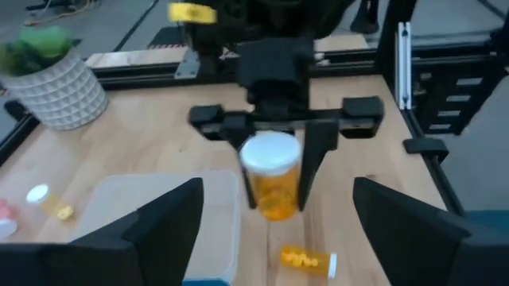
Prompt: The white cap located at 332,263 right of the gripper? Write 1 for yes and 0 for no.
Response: 1

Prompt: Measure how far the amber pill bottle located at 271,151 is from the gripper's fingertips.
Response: around 84 mm

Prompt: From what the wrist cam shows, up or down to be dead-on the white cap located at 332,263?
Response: down

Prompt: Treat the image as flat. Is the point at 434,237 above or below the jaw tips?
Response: below

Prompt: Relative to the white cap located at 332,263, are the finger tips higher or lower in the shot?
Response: higher

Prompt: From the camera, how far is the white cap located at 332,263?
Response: around 278 mm

